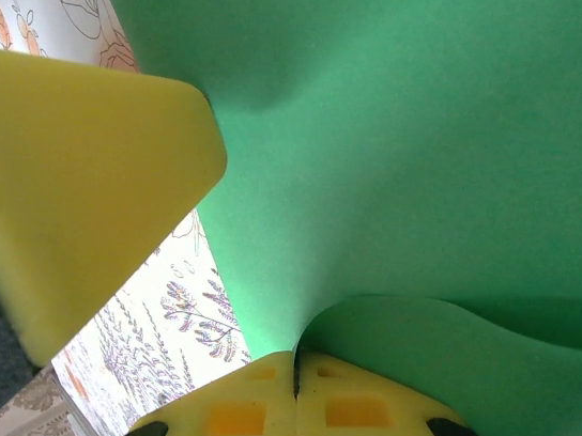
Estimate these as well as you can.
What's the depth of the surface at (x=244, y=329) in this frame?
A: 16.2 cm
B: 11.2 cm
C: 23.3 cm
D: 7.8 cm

B

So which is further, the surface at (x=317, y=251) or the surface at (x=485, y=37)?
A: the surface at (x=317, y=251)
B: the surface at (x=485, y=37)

A

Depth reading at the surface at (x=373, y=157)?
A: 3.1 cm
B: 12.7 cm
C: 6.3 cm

C

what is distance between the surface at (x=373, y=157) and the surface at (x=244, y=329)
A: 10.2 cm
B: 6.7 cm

B

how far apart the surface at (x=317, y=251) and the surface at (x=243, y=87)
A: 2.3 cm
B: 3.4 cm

B

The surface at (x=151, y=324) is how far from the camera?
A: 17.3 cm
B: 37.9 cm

A

